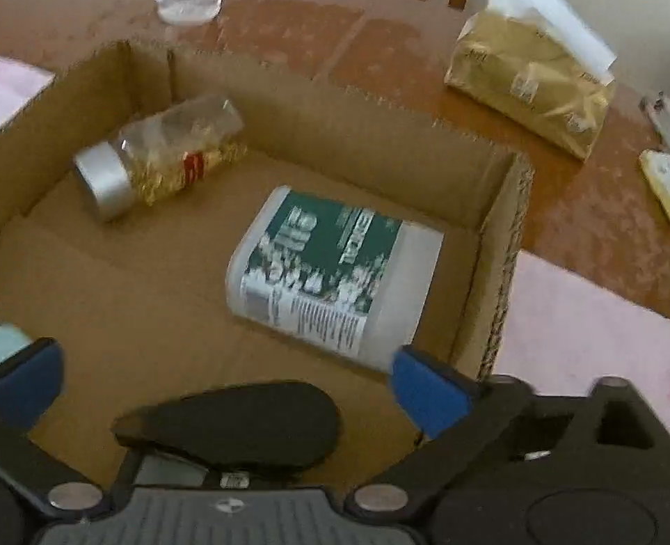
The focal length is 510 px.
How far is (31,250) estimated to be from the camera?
242 mm

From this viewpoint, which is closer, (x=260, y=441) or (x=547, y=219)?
(x=260, y=441)

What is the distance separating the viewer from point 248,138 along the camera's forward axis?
304 millimetres

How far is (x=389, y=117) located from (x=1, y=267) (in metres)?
0.222

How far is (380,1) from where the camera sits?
484 millimetres

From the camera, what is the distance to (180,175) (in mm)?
259

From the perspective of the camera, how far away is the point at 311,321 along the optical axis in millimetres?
212

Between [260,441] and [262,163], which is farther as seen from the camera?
[262,163]

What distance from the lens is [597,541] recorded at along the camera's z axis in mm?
48

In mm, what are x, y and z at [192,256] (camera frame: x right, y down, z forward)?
(-73, -8, 258)

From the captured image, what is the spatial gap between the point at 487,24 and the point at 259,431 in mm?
342

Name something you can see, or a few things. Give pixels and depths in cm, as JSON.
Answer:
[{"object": "green label", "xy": [331, 278], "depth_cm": 20.8}, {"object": "black hole punch", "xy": [241, 428], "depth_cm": 19.0}, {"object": "silver-capped jar", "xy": [157, 160], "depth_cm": 24.6}]

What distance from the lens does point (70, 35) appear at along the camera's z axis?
39.4cm

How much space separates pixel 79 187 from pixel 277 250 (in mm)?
121

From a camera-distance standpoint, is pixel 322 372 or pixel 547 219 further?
pixel 547 219

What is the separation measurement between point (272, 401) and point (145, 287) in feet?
0.303

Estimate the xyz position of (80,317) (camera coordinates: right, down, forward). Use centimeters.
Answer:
(-12.1, 2.3, 22.8)

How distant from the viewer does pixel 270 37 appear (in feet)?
1.366
